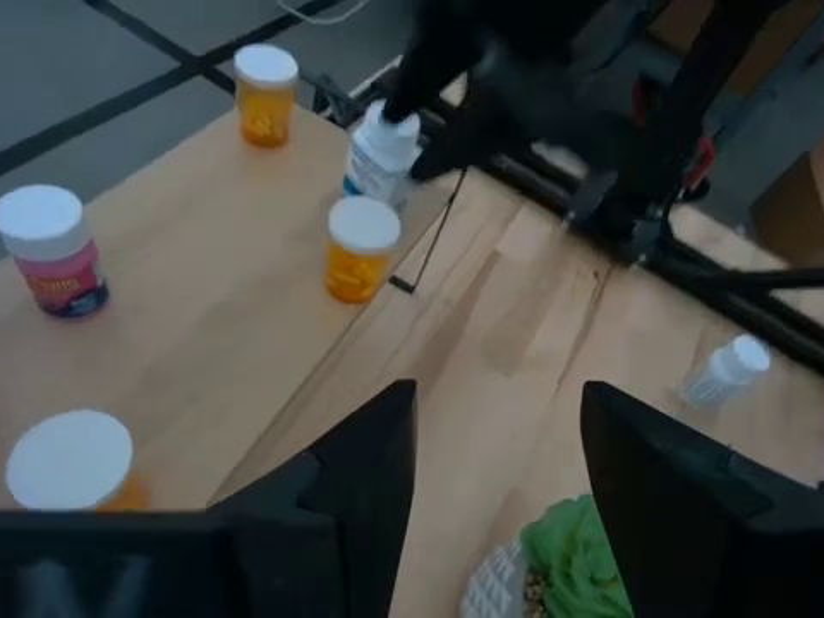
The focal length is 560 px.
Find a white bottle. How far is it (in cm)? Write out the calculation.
Pixel: (737, 363)
Edge pixels: (691, 404), (760, 343)
Size in the image = √((760 - 691)² + (404 - 343)²) = 92 px
Real size ≈ 10.2 cm
Depth = focal length · real size / size in the image = 560 · 10.2 / 92 = 62.1 cm
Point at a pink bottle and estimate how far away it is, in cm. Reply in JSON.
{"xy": [38, 220], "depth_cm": 27.6}
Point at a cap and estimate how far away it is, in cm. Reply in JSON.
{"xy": [69, 462], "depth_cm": 22.9}
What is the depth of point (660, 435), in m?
0.080
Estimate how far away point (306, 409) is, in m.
0.499
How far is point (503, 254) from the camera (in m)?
0.684
